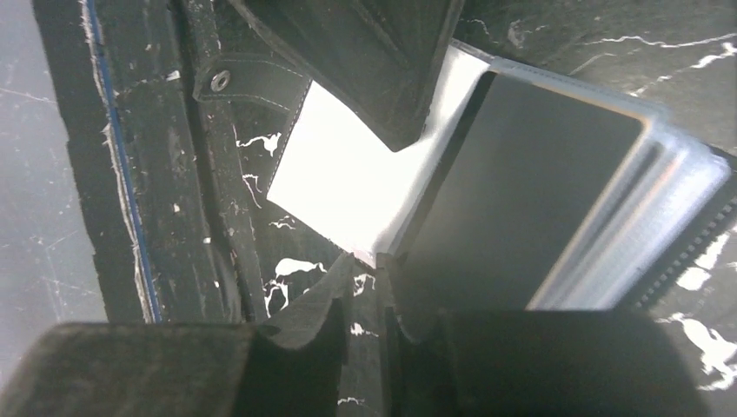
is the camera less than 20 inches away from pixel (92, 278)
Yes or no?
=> Yes.
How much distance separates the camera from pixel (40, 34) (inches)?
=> 10.0 inches.
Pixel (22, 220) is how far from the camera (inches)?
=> 12.1 inches.
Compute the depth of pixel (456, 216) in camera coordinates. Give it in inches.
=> 5.2 inches.
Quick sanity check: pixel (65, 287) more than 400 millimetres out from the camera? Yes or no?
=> No.
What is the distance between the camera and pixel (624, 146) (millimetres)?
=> 105 millimetres.
